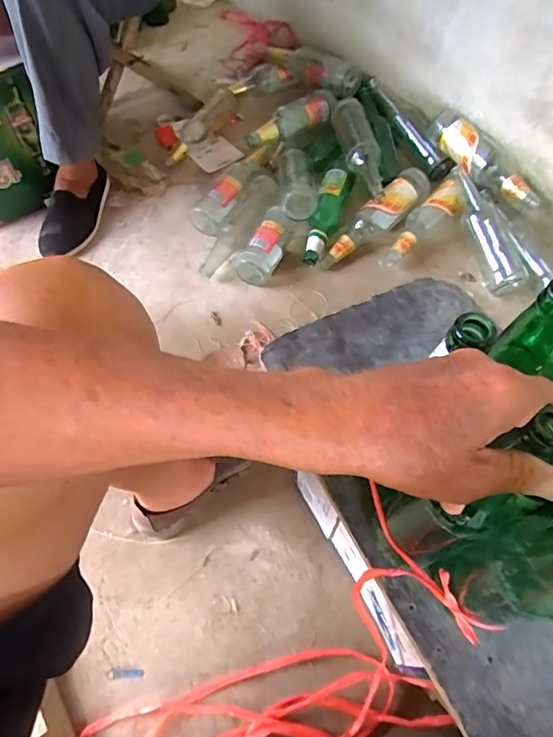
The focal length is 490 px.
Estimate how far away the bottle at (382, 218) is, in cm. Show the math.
Endpoints: (320, 266), (425, 175)
Actual size ~ 27.2 cm
Size in the image = sqrt((425 - 320)**2 + (266 - 175)**2) = 139 px
Depth = focal length * actual size / size in the image = 490 * 27.2 / 139 = 95.9 cm
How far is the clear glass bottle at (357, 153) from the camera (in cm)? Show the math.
Endpoints: (342, 99), (376, 196)
Actual size ~ 21.0 cm
Size in the image = sqrt((376 - 342)**2 + (196 - 99)**2) = 103 px
Depth = focal length * actual size / size in the image = 490 * 21.0 / 103 = 99.9 cm
